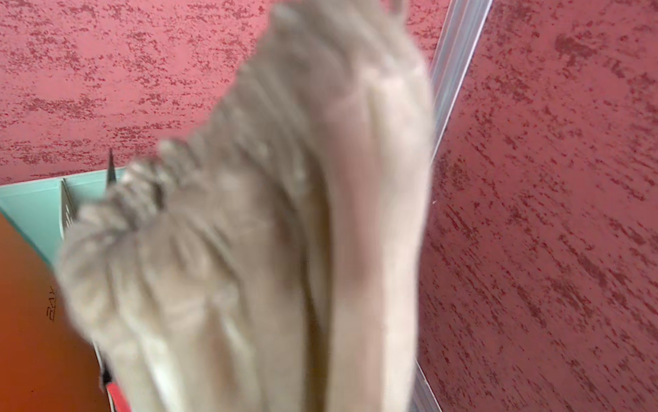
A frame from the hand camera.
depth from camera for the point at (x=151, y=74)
About 40 centimeters
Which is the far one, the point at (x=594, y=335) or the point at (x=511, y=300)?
The point at (x=511, y=300)
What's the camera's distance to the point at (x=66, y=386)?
About 36 centimeters
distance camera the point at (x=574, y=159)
About 37 centimeters
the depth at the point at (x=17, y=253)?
About 35 centimeters
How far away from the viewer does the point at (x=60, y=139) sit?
About 40 centimeters
